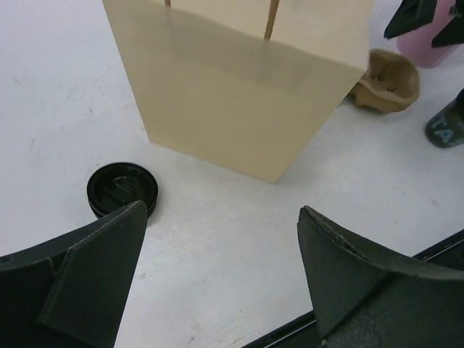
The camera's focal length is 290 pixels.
1. Suppose you stand behind the camera facing the same way. Which shoulder, right or left, is the black lid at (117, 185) farther from?
right
2. Does a leftward nudge carry the black lid toward the centre or away from the centre of the image?
away from the centre
